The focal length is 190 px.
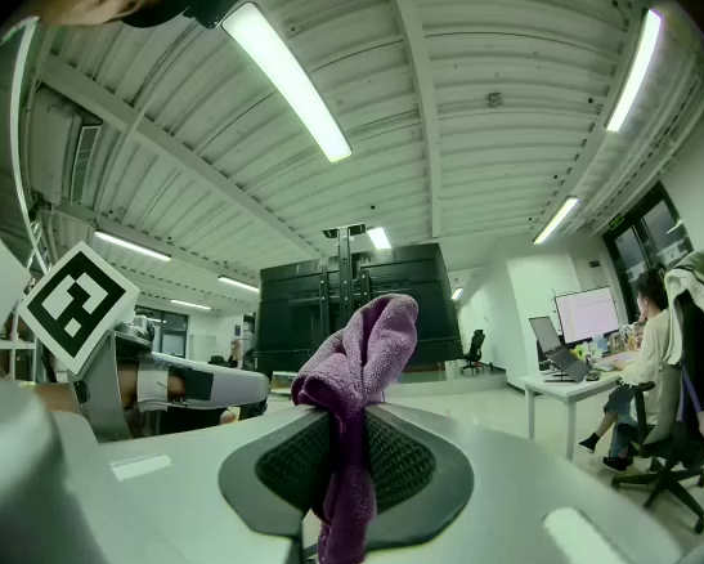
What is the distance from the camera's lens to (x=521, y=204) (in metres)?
2.328

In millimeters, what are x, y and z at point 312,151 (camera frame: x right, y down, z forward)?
(-376, -1261, 1693)

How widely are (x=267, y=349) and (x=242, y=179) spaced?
6.100 feet

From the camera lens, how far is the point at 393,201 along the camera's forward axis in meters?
2.422

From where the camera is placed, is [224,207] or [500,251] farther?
[500,251]

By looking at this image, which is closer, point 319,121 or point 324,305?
point 324,305

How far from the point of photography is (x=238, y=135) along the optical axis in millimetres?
1400

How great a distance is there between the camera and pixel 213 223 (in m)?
2.399

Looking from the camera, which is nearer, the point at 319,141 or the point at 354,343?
the point at 354,343

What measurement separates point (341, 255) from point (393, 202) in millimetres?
1726

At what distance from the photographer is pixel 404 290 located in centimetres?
96.3

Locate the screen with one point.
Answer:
(350, 308)

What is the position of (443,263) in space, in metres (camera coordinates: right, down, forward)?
(0.543, -0.117, 1.105)

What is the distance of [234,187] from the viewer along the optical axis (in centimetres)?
187.8

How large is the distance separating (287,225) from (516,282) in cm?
380.1

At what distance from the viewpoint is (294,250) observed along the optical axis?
10.110 ft

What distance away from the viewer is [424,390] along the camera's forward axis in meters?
3.598

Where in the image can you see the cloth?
[358,395]

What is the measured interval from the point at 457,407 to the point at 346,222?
131.67 inches
